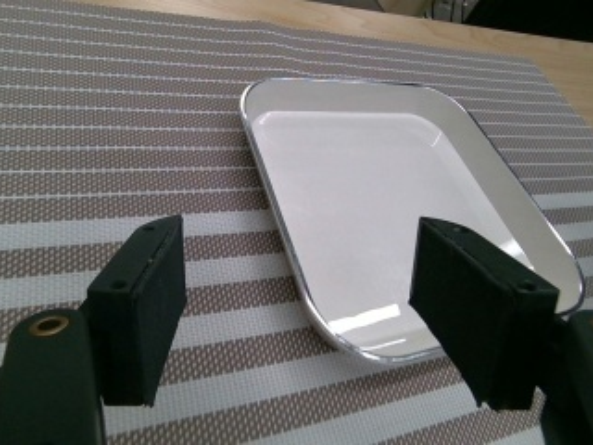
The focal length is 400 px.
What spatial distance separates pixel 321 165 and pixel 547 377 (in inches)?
6.24

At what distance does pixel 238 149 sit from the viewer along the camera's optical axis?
0.20 meters

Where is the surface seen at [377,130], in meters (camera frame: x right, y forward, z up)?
(0.049, 0.250, 0.056)

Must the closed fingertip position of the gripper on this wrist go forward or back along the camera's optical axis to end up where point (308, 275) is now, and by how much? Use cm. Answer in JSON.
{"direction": "forward", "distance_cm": 6.3}

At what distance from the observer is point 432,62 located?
331 mm

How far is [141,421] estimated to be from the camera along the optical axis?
12.3 cm

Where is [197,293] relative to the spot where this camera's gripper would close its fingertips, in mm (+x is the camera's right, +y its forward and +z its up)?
(-40, 41, -21)

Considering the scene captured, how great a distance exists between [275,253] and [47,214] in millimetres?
94

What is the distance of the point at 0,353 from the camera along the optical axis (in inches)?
4.70

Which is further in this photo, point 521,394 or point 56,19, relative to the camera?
point 56,19

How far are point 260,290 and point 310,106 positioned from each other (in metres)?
0.12

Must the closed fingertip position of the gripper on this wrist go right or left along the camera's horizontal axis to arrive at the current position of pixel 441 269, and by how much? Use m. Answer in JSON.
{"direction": "right", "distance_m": 0.031}

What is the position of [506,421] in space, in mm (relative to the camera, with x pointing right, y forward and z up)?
(86, 171, -82)

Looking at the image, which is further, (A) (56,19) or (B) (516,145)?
(B) (516,145)

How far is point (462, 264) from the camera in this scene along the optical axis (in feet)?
0.28

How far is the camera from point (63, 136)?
172 mm

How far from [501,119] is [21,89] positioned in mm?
314

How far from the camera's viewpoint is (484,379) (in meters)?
0.08

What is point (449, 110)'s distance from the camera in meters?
0.26

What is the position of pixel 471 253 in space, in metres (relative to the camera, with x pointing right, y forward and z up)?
(0.035, 0.084, -0.006)

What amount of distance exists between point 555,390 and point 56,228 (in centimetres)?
15.8

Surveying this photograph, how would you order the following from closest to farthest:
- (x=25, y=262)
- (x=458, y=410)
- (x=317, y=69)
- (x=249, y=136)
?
(x=25, y=262)
(x=458, y=410)
(x=249, y=136)
(x=317, y=69)

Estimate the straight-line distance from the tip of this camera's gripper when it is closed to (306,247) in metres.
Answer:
0.07

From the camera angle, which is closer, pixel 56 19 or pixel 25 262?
pixel 25 262

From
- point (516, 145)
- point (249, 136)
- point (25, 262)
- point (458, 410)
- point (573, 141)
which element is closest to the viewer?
point (25, 262)

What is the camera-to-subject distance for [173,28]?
9.58 inches

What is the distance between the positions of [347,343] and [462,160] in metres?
0.16
